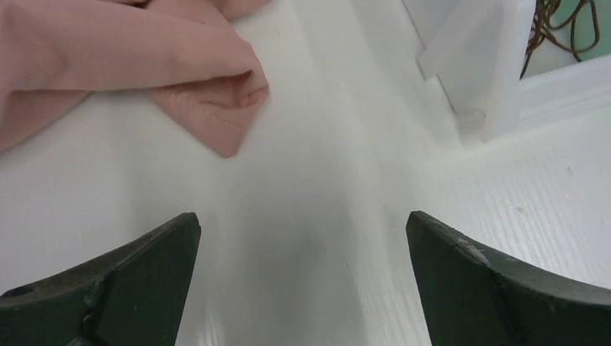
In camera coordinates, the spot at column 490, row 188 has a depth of eight inches.
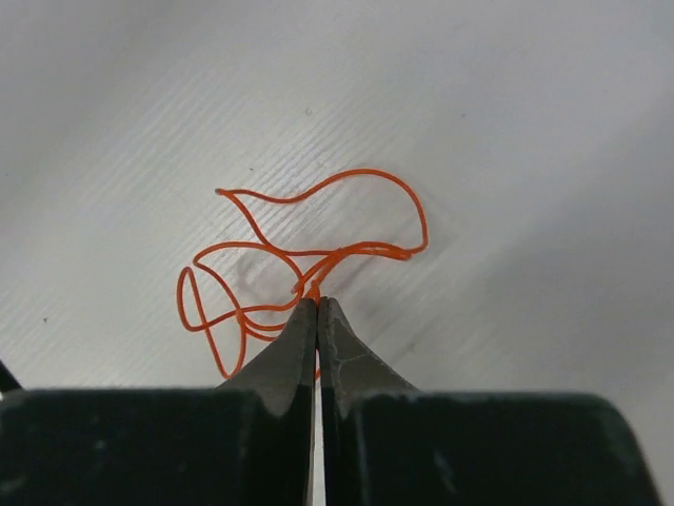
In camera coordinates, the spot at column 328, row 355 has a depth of four inches.
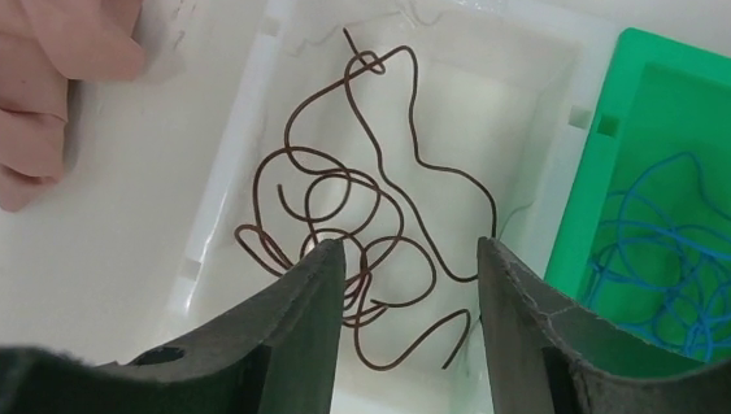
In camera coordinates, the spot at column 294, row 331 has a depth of three inches.
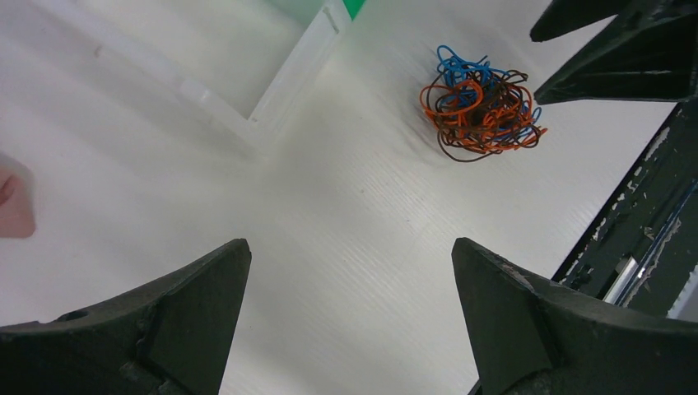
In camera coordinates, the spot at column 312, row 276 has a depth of eleven inches.
